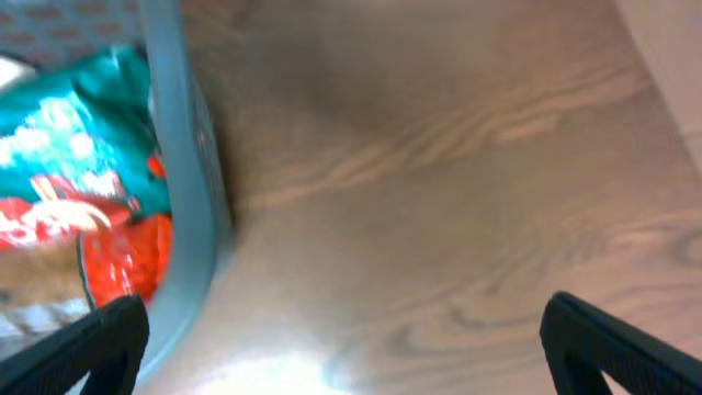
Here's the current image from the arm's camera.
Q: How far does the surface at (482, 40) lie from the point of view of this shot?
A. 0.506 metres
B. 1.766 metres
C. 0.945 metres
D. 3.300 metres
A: A
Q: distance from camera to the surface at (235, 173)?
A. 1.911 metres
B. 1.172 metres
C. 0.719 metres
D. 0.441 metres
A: D
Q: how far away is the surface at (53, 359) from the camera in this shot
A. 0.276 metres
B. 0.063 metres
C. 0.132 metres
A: B
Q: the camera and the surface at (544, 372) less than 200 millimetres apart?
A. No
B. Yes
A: A
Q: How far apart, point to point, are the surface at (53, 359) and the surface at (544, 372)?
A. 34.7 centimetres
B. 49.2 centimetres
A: B
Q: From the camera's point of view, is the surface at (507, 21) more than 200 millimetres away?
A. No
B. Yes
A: B
